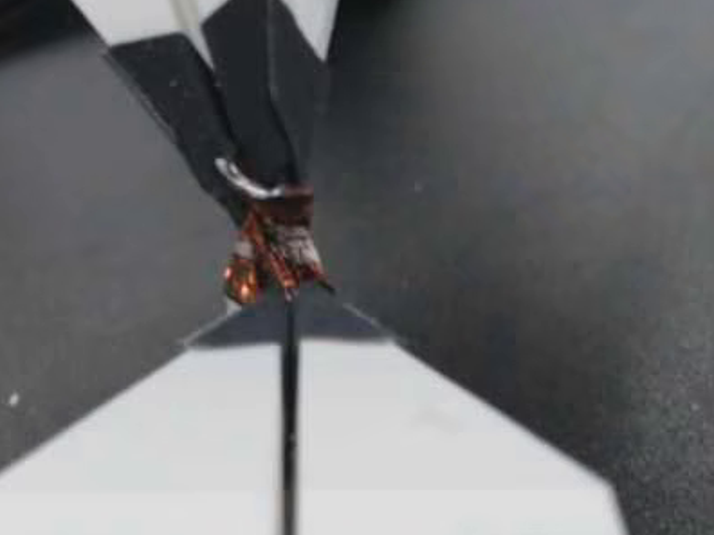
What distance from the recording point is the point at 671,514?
341 mm

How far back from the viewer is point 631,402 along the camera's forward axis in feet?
1.206

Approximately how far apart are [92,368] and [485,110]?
18.5 cm

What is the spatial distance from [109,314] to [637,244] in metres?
0.198

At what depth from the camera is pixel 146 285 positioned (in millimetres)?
448

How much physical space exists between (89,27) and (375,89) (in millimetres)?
166

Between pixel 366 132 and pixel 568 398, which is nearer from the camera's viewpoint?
pixel 568 398

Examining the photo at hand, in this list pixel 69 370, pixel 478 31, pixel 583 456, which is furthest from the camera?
pixel 478 31

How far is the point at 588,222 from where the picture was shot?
418 mm

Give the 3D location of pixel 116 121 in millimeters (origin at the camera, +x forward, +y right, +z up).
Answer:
(516, -108, 66)

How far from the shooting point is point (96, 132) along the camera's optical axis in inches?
20.24

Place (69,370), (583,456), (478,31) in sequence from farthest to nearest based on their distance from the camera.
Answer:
(478,31)
(69,370)
(583,456)

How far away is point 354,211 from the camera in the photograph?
0.447m

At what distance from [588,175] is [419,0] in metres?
0.135

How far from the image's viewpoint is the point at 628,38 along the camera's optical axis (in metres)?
0.473

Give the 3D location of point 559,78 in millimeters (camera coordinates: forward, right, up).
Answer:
(468, 80, 75)

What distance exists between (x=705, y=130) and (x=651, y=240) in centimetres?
5.5

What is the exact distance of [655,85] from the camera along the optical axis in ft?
1.487

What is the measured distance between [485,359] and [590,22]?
170 millimetres

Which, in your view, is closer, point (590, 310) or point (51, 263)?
point (590, 310)

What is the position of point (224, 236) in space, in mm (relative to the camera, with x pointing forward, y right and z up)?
(455, -52, 12)

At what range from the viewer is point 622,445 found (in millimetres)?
359

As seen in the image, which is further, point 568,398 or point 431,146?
point 431,146
